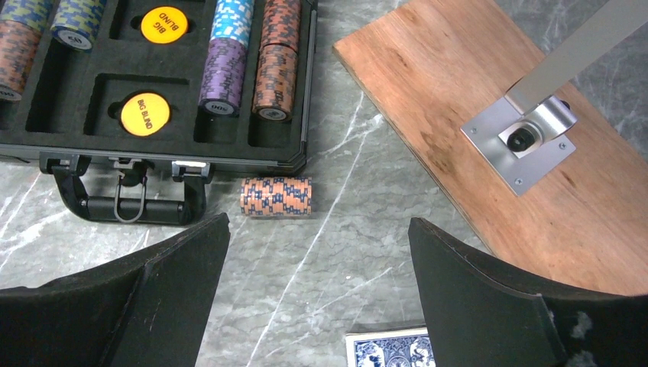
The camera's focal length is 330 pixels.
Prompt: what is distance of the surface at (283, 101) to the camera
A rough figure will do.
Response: Roughly 13 in.

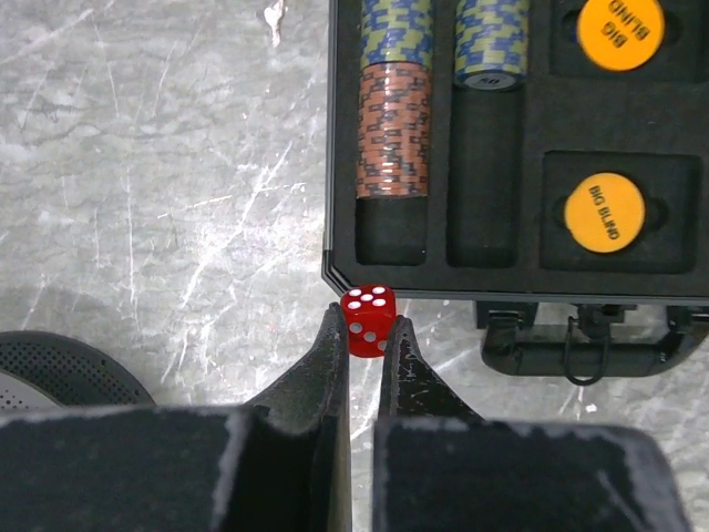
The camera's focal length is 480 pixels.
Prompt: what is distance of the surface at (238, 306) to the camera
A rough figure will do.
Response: Roughly 13 in.

